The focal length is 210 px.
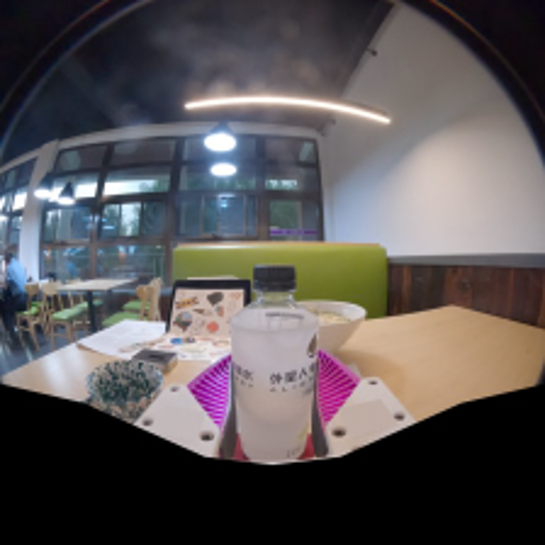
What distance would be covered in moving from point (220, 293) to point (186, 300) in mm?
130

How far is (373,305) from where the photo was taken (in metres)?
1.289

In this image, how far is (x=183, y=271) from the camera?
1.254 metres

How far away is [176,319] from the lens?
2.193ft

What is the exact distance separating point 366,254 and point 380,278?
19.4 cm

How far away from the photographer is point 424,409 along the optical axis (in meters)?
0.173

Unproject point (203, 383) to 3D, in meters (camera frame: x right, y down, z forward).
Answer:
(-0.037, 0.058, 0.096)

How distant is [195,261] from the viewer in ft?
4.118

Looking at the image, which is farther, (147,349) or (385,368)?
(147,349)

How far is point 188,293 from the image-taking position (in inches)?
29.04

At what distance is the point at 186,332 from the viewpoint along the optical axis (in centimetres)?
64.1

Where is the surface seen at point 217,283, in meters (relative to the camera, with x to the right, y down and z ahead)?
(-0.209, 0.045, 0.774)

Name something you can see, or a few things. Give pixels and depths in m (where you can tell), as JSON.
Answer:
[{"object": "light wooden table", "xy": [463, 354]}, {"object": "pale bowl", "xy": [332, 317]}, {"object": "seated person", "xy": [20, 293]}, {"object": "clear plastic water bottle", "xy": [273, 371]}, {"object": "small plant", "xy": [122, 383]}, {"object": "printed card", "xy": [205, 310], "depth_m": 0.704}]

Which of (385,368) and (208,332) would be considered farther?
(208,332)

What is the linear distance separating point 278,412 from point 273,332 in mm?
51

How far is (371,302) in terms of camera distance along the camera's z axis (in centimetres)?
128.9

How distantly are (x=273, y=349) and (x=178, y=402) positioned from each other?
0.053 metres

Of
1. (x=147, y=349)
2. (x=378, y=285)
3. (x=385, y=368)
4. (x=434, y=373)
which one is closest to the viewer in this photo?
(x=434, y=373)
